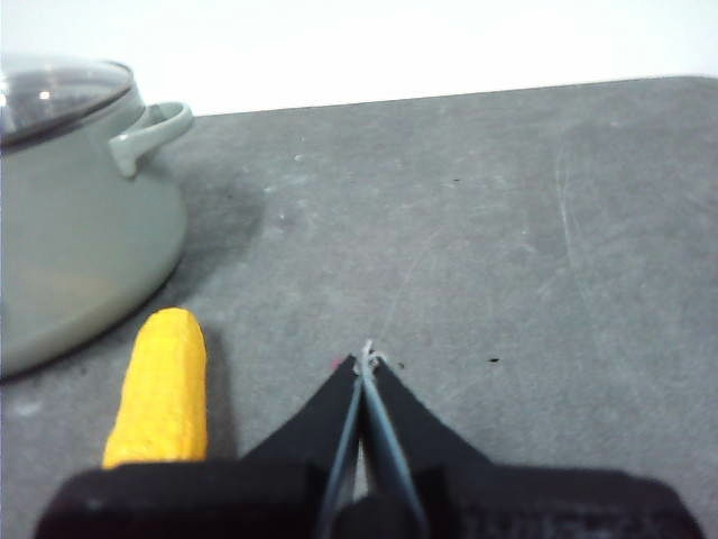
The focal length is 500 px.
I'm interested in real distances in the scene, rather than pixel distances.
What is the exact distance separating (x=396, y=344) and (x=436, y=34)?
1.699ft

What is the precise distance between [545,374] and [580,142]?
13.64 inches

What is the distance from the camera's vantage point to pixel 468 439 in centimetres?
24.7

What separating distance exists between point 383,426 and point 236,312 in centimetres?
27.1

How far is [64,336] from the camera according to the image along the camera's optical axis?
0.299m

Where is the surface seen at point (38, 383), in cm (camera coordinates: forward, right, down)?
(30.8, -20.0, 7.0)

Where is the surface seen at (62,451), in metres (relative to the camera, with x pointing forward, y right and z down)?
(0.265, -0.160, 0.096)

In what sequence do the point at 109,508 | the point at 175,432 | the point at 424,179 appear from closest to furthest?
1. the point at 109,508
2. the point at 175,432
3. the point at 424,179

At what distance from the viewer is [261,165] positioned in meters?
0.570

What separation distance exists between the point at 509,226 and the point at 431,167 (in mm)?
141

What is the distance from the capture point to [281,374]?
0.972ft

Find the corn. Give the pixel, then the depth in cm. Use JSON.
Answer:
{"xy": [165, 387], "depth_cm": 24.5}

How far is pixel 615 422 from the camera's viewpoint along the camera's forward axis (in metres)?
0.248

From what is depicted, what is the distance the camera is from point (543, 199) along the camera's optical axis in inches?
17.35

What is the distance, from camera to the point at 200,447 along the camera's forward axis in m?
0.232

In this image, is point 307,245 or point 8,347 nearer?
point 8,347

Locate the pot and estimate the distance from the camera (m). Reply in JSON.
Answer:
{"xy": [79, 224], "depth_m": 0.288}

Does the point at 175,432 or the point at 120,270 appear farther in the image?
the point at 120,270

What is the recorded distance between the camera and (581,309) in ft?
1.042
